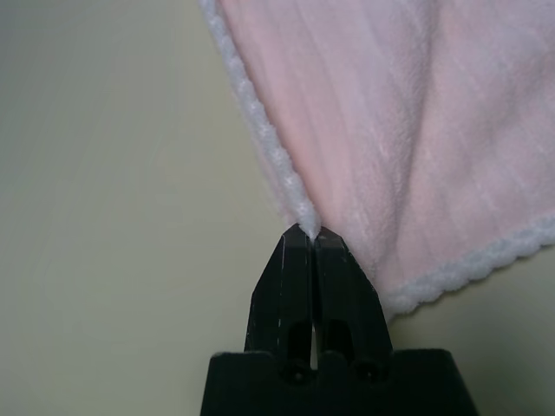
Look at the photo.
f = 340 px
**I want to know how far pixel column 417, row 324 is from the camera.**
about 12.2 cm

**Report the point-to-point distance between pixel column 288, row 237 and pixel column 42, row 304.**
about 11.2 cm

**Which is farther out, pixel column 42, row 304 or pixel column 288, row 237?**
pixel column 42, row 304

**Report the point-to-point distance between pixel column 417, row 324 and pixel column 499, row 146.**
about 7.2 cm

